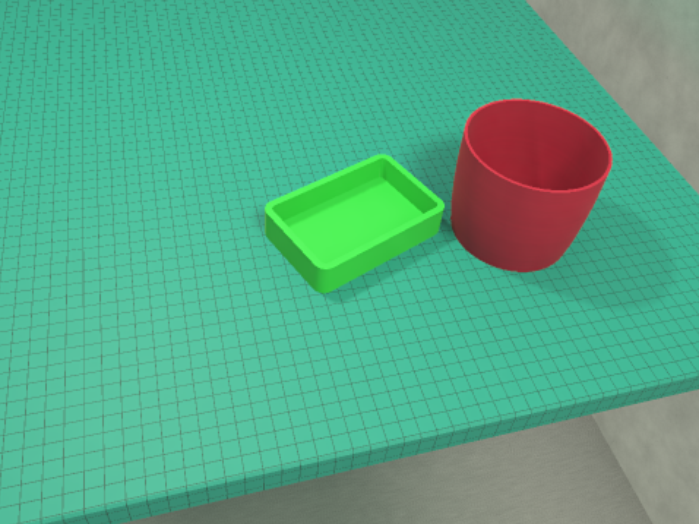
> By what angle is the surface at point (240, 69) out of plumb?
roughly 90 deg
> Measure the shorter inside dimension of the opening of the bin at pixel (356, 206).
roughly 8.4 cm
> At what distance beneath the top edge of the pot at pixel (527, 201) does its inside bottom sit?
roughly 10.6 cm
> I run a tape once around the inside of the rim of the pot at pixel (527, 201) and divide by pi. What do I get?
roughly 12.7 cm
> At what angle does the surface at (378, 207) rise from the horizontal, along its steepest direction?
roughly 0 deg
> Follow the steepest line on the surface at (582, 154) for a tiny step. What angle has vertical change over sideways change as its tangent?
roughly 89 deg
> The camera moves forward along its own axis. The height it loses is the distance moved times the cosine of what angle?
roughly 42 deg
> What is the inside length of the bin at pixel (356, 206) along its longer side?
roughly 13.6 cm
